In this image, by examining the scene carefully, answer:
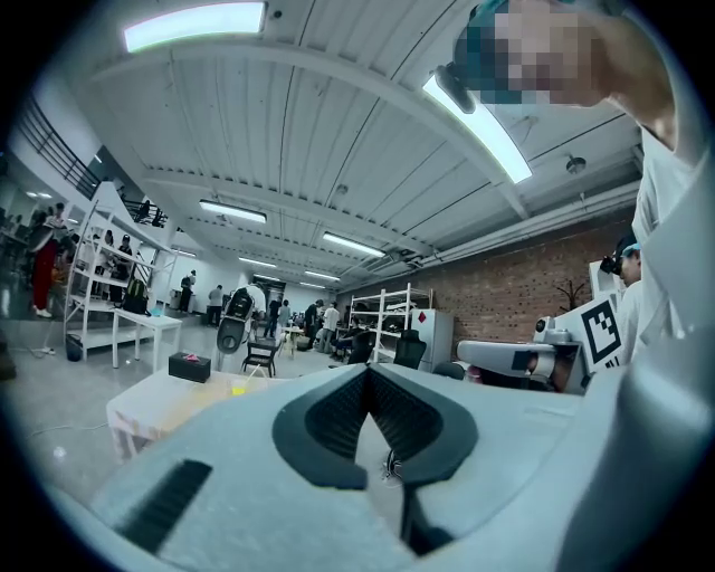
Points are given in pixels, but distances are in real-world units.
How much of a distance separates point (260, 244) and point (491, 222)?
5.001 meters

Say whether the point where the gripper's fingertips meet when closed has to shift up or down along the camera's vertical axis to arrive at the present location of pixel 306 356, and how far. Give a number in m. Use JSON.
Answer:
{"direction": "down", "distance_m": 1.923}

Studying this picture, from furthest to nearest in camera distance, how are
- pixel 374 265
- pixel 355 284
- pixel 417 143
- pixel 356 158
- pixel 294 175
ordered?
1. pixel 355 284
2. pixel 374 265
3. pixel 294 175
4. pixel 356 158
5. pixel 417 143

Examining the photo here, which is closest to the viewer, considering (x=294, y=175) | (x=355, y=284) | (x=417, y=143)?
(x=417, y=143)

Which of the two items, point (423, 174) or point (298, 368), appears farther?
point (298, 368)

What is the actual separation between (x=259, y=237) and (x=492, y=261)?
5.081 meters

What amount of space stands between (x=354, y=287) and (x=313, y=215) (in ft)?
11.367

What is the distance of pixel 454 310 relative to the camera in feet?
9.443

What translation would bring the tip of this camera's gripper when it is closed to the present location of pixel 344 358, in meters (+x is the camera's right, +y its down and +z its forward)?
(-0.503, 2.122, 4.507)

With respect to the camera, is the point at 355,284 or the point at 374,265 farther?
the point at 355,284

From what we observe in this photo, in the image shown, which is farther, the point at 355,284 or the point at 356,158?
the point at 355,284

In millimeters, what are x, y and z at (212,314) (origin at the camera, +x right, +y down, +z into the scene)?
(-5301, 1129, 4811)

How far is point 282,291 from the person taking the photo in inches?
216.63

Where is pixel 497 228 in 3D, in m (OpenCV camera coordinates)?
(2.341, -0.940, 2.376)

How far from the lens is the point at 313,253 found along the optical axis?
4.444 meters

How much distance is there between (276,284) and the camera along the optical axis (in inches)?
214.17

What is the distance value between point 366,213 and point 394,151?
125.2 cm

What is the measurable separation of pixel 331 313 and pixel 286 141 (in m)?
4.173

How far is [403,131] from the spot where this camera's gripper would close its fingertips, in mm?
1941

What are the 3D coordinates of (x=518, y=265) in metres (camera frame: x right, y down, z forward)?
(2.293, -0.257, 1.933)

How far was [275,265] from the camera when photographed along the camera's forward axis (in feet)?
16.332

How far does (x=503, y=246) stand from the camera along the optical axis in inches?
86.30

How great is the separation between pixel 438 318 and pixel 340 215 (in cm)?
235.9

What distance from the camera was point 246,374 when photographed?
89.80 inches

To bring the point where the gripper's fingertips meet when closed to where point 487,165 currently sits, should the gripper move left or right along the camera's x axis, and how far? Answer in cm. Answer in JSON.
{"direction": "right", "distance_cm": 117.0}

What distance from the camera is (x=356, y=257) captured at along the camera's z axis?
4.825 metres

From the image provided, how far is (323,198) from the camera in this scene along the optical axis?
2.420 metres
